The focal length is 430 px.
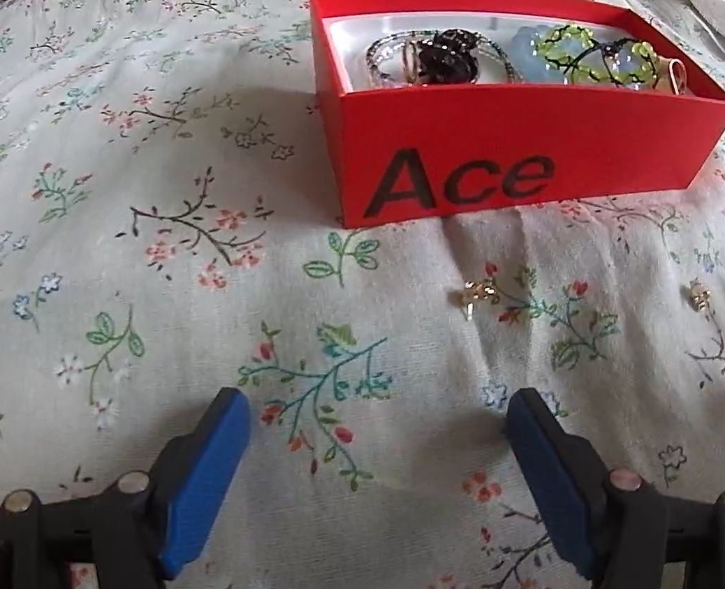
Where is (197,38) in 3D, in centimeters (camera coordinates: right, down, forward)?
(-11.9, -18.1, 25.0)

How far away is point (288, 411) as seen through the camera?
0.116 metres

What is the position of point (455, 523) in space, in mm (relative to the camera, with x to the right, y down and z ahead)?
(24, 60, 99)

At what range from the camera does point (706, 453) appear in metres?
0.099

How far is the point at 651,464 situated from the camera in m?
0.102

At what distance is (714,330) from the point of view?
12.6 centimetres

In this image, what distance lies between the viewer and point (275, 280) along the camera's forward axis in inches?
5.40

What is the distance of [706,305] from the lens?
0.132 meters

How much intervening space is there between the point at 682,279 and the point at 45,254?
9.89 inches

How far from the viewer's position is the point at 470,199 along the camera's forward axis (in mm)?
151

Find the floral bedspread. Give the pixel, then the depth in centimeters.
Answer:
[115, 279], 12.9 centimeters

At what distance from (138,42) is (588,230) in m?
0.324

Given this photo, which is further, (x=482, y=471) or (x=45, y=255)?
(x=45, y=255)

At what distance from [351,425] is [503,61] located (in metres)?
0.148

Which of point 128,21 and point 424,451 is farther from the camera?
point 128,21

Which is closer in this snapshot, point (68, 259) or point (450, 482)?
point (450, 482)

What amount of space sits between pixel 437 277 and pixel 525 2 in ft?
0.483

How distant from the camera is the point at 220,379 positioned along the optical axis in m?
0.120
